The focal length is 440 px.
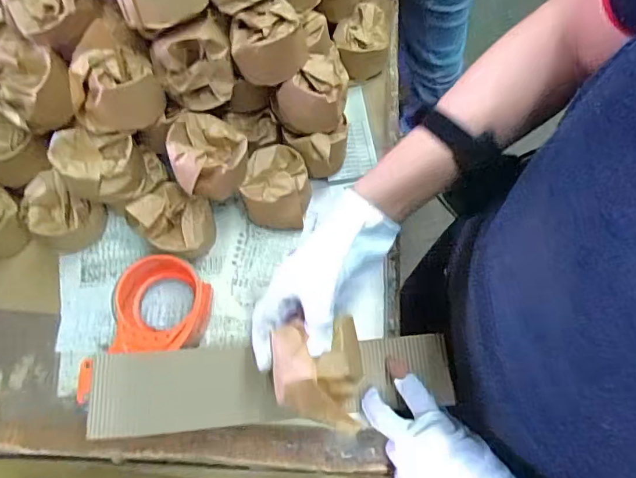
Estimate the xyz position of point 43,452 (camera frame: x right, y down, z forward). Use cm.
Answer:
(-27.1, 21.1, 43.9)

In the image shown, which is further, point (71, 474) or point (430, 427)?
point (71, 474)

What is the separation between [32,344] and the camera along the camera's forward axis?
0.472 m

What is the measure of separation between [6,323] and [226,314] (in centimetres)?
23.6

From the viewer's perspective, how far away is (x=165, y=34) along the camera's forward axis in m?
0.397

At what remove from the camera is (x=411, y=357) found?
1.525 feet

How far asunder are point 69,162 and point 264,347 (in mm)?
256

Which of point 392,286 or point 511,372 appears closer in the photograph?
point 511,372

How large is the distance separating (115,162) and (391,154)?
0.265 meters

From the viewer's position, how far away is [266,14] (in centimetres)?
42.8

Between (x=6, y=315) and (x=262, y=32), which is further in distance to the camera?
(x=6, y=315)

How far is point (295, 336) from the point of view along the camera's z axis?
374 millimetres

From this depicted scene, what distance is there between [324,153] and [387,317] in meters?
0.194

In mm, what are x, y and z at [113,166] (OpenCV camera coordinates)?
(-200, -70, 436)

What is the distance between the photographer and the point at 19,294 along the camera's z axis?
0.489 m

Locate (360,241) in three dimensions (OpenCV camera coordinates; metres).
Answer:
(0.036, 0.002, 0.370)

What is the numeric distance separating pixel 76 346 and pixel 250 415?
204 millimetres

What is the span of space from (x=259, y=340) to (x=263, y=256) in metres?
0.135

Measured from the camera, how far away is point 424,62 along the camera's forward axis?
3.542ft

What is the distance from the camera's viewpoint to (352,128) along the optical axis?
561mm

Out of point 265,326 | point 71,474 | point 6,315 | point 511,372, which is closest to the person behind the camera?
point 511,372

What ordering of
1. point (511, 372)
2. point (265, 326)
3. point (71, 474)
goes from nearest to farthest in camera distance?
point (511, 372), point (265, 326), point (71, 474)

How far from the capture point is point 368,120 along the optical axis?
55.9 cm
